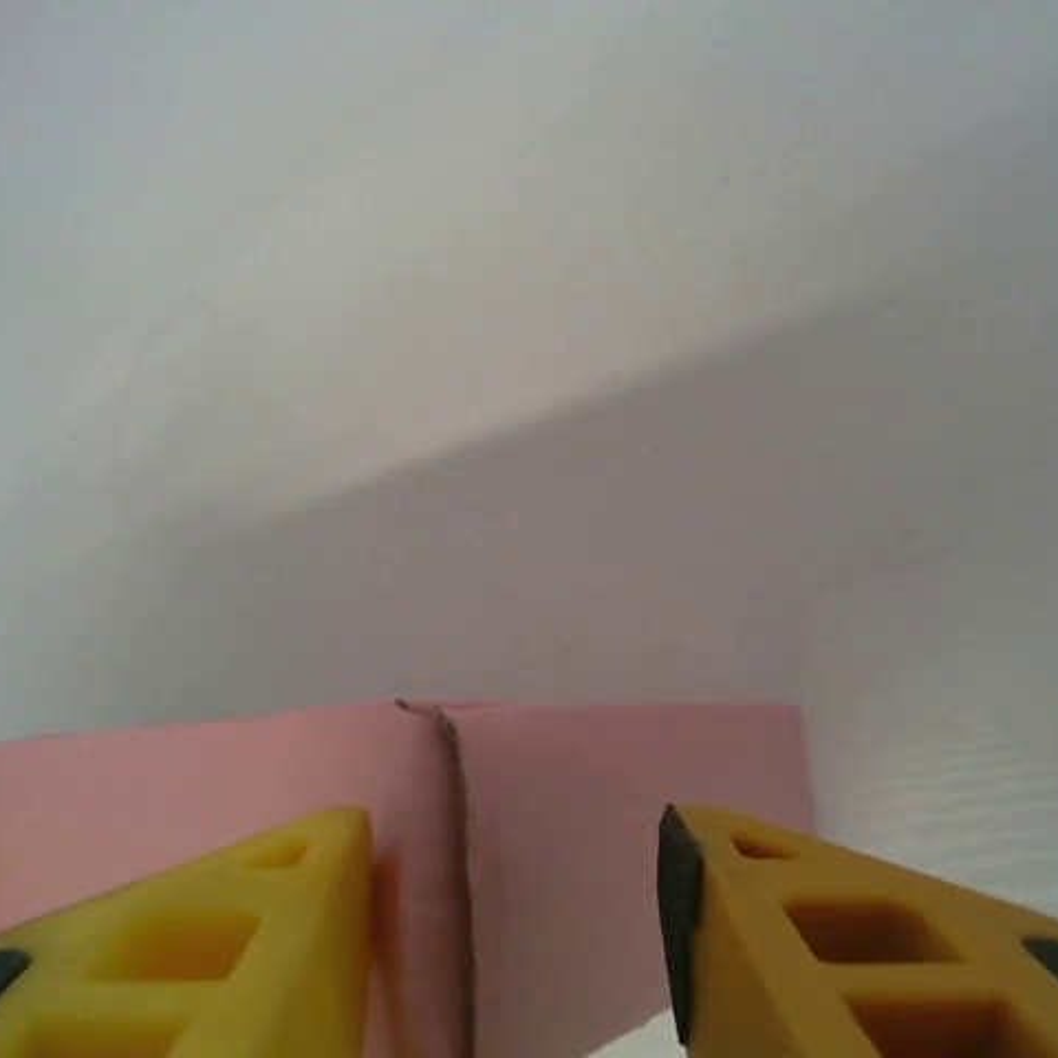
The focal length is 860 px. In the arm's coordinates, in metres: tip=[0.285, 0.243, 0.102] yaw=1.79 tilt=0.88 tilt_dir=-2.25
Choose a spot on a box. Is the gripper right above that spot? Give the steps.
Box: at (629, 772)
Going straight down, the gripper lands at: (530, 854)
Offset right in the image: about -0.002 m
Offset up in the image: about 0.007 m
Image right, in the arm's axes = (cos(yaw), sin(yaw)) = (cos(1.79), sin(1.79)) = (-0.217, 0.976)
Image up, in the arm's axes = (-sin(yaw), cos(yaw)) = (-0.976, -0.217)
Move = offset right * image right + offset up * image up = -0.002 * (-0.217, 0.976) + 0.007 * (-0.976, -0.217) = (-0.006, -0.003) m
Target = tip + move = (0.285, 0.243) + (-0.006, -0.003) = (0.279, 0.240) m
Distance to move = sqrt((-0.006)^2 + (-0.003)^2) = 0.007 m
Lined up (within 0.02 m)? 0.007 < 0.02, so yes
